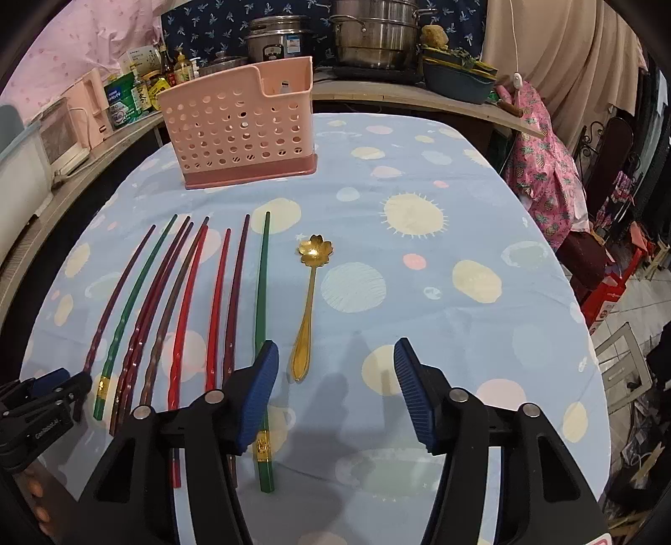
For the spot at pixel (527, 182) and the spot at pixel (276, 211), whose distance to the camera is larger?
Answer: The spot at pixel (527, 182), it's more distant.
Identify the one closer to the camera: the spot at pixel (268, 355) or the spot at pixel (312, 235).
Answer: Going with the spot at pixel (268, 355).
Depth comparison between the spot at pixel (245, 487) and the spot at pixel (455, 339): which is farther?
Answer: The spot at pixel (455, 339) sits farther back.
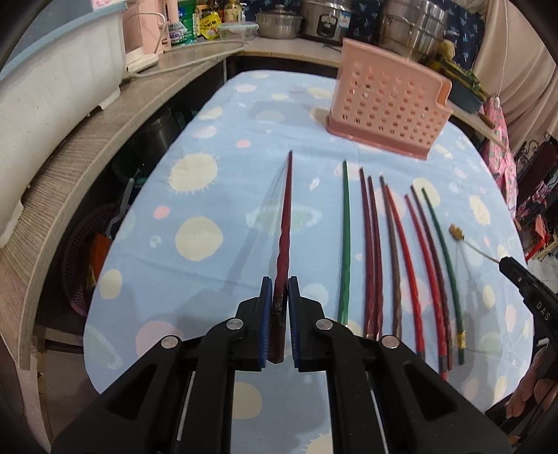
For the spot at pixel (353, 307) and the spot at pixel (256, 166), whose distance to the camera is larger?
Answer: The spot at pixel (256, 166), it's more distant.
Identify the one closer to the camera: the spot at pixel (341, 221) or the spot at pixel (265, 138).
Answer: Going with the spot at pixel (341, 221).
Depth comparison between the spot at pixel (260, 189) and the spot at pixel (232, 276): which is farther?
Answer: The spot at pixel (260, 189) sits farther back.
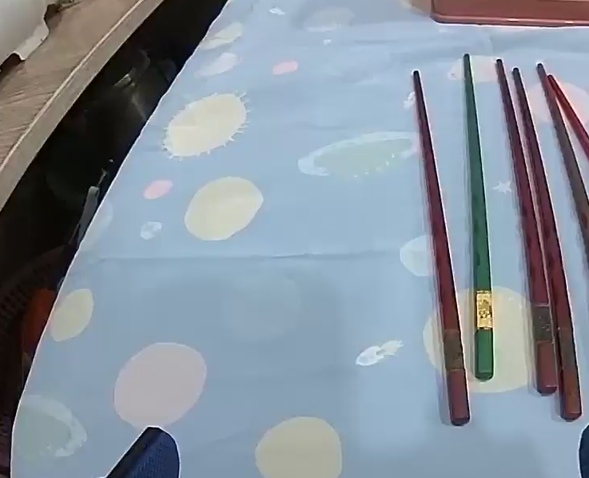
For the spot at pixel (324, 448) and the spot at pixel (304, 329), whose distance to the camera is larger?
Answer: The spot at pixel (304, 329), it's more distant.
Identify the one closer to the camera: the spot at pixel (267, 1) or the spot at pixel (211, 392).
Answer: Going with the spot at pixel (211, 392).
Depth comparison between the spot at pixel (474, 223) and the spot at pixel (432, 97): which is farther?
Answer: The spot at pixel (432, 97) sits farther back.
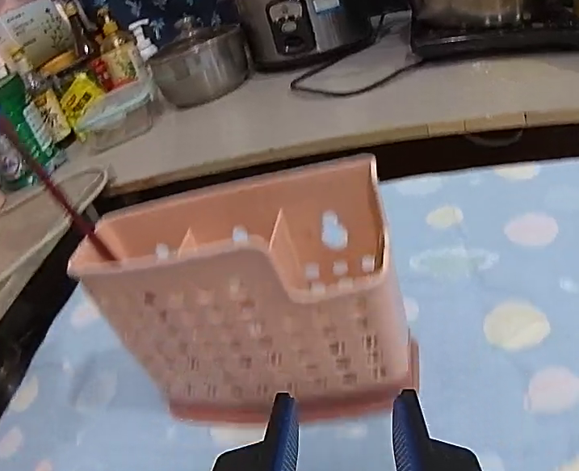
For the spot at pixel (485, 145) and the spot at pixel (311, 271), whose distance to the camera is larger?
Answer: The spot at pixel (485, 145), it's more distant.
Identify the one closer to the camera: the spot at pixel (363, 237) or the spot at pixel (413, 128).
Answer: Going with the spot at pixel (363, 237).
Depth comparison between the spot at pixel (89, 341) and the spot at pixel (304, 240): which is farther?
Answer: The spot at pixel (89, 341) sits farther back.
